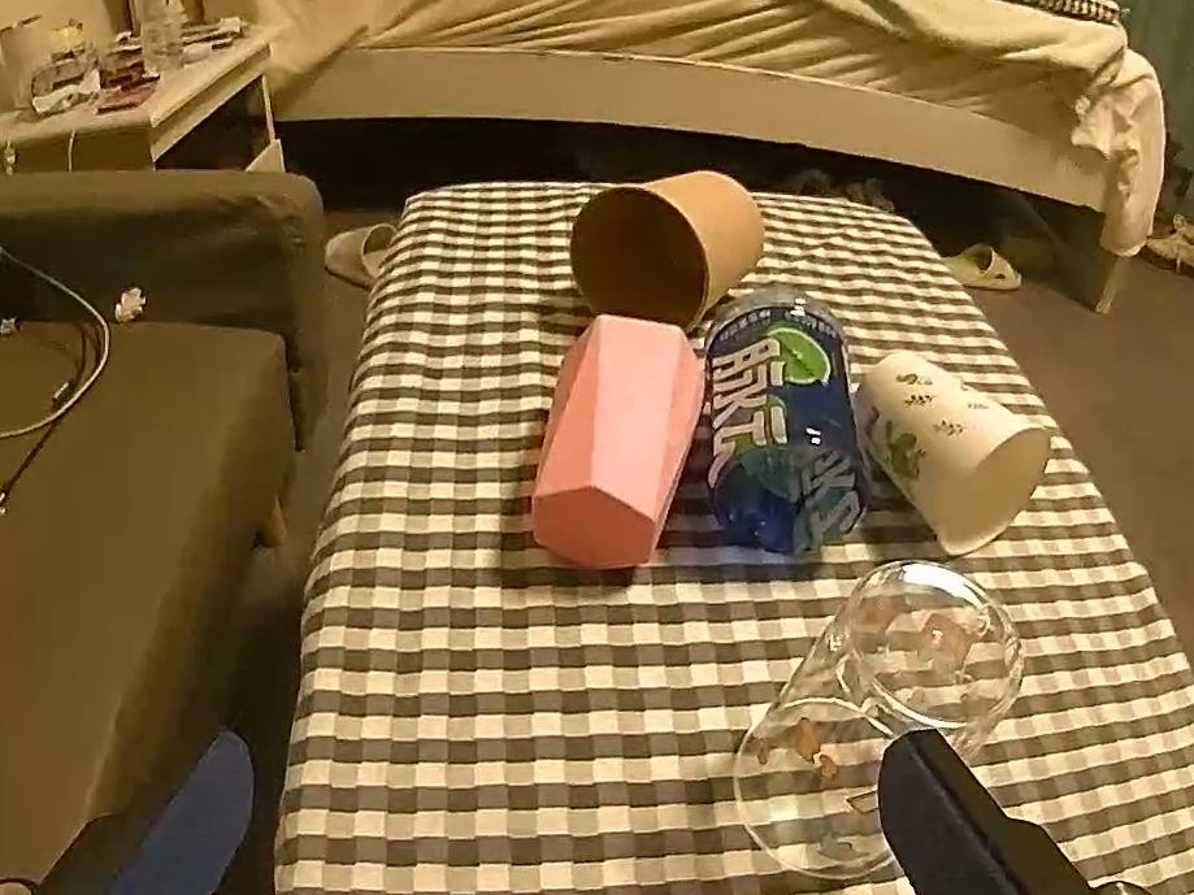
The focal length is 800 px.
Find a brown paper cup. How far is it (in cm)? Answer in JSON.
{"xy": [668, 246], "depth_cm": 43.7}
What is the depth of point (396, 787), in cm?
25.7
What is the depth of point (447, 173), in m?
1.693
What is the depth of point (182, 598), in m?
0.592
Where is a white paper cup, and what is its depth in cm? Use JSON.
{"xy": [956, 451], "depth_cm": 30.4}
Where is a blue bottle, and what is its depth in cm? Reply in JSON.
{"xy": [784, 439], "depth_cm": 28.9}
